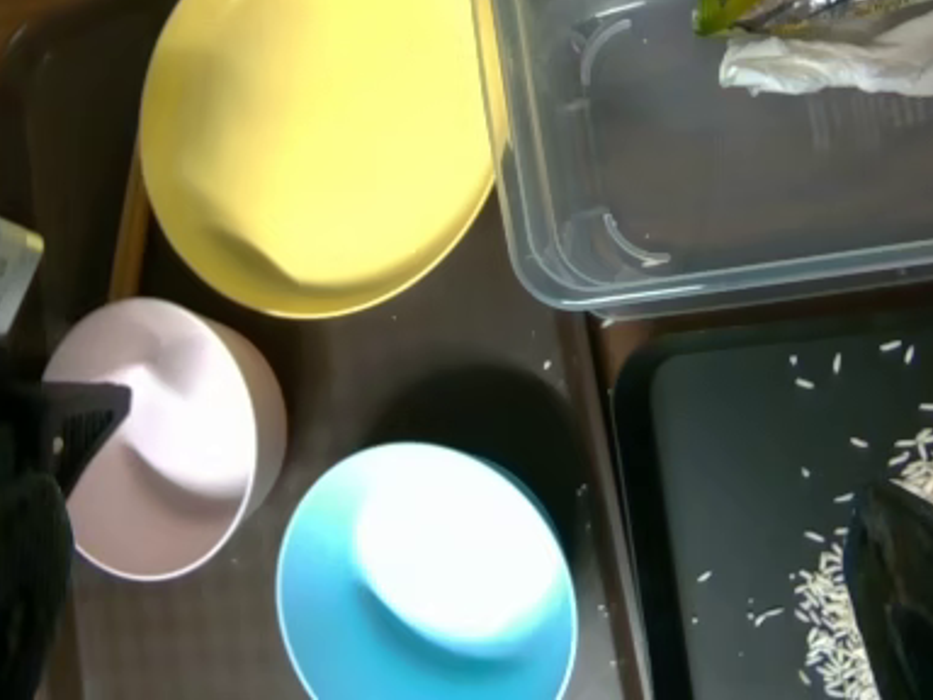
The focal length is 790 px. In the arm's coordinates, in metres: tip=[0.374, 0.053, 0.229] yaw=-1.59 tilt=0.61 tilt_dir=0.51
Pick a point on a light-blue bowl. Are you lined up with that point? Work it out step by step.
Light-blue bowl: pixel (423, 582)
Going straight down, the gripper lands at: (644, 397)
Offset right in the picture ≈ -0.093 m
Offset up in the picture ≈ -0.082 m
Picture right, in the arm's axes = (cos(yaw), sin(yaw)) = (cos(-1.59), sin(-1.59)) = (-0.019, -1.000)
Picture up, in the arm's axes = (-sin(yaw), cos(yaw)) = (1.000, -0.019)
Move = offset right × picture right + offset up × picture up = -0.093 × (-0.019, -1.000) + (-0.082) × (1.000, -0.019) = (-0.080, 0.095) m
Target = tip + move = (0.374, 0.053) + (-0.080, 0.095) = (0.294, 0.148) m
Length of the move = √((-0.080)² + 0.095²) = 0.124 m
Lined up (within 0.02 m)? 0.124 ≥ 0.02, so no
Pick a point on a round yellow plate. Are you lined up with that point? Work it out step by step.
Round yellow plate: pixel (317, 161)
Going straight down, the gripper lands at: (644, 397)
Offset right in the picture ≈ -0.149 m
Offset up in the picture ≈ 0.105 m
Picture right, in the arm's axes = (cos(yaw), sin(yaw)) = (cos(-1.59), sin(-1.59)) = (-0.019, -1.000)
Picture up, in the arm's axes = (-sin(yaw), cos(yaw)) = (1.000, -0.019)
Move = offset right × picture right + offset up × picture up = -0.149 × (-0.019, -1.000) + 0.105 × (1.000, -0.019) = (0.108, 0.147) m
Target = tip + move = (0.374, 0.053) + (0.108, 0.147) = (0.482, 0.200) m
Length of the move = √(0.108² + 0.147²) = 0.182 m
Lined up (within 0.02 m)? 0.182 ≥ 0.02, so no
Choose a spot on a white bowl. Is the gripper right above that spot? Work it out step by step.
White bowl: pixel (176, 482)
Going straight down, the gripper lands at: (644, 397)
Offset right in the picture ≈ -0.223 m
Offset up in the picture ≈ -0.049 m
Picture right, in the arm's axes = (cos(yaw), sin(yaw)) = (cos(-1.59), sin(-1.59)) = (-0.019, -1.000)
Picture up, in the arm's axes = (-sin(yaw), cos(yaw)) = (1.000, -0.019)
Move = offset right × picture right + offset up × picture up = -0.223 × (-0.019, -1.000) + (-0.049) × (1.000, -0.019) = (-0.045, 0.224) m
Target = tip + move = (0.374, 0.053) + (-0.045, 0.224) = (0.329, 0.277) m
Length of the move = √((-0.045)² + 0.224²) = 0.228 m
Lined up (within 0.02 m)? 0.228 ≥ 0.02, so no
